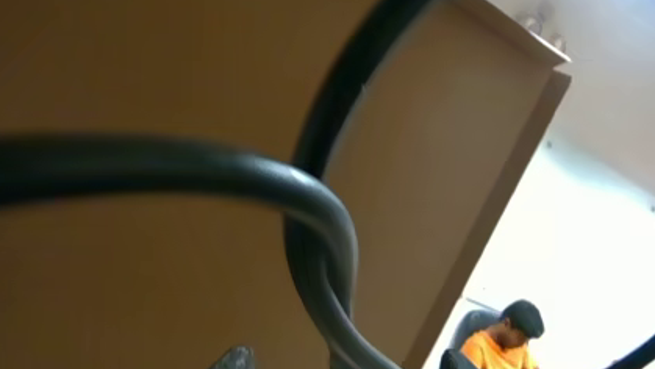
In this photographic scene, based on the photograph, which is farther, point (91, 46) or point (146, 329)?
point (146, 329)

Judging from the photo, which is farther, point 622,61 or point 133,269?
point 622,61

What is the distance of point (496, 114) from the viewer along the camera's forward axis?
0.763 m

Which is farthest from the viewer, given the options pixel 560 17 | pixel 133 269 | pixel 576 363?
pixel 576 363

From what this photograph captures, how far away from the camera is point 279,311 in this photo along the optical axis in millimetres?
735

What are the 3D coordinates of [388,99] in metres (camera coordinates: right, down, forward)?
(0.086, -0.119, 0.709)

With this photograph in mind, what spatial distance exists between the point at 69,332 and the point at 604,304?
3.236m

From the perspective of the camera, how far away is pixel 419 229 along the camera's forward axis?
2.520ft

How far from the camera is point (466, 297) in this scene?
2884 mm

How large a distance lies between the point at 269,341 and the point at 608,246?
9.713 feet

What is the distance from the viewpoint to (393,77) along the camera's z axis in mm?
703

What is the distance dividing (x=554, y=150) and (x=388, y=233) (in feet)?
8.238

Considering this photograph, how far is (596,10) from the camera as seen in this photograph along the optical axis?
286.5 cm

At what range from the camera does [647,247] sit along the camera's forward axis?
311.3 cm

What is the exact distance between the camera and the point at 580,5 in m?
2.845

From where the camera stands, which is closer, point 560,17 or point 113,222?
point 113,222

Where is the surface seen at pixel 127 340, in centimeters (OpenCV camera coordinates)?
(-26.5, 20.7, 68.5)

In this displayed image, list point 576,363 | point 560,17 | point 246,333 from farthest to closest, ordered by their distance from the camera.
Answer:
1. point 576,363
2. point 560,17
3. point 246,333

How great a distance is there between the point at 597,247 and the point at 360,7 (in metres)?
2.926

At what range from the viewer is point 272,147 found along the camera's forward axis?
0.695 m

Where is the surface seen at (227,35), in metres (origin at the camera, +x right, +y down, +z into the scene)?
(-0.127, -0.190, 0.658)

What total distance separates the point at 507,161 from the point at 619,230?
2764 mm

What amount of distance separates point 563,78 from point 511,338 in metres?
2.231
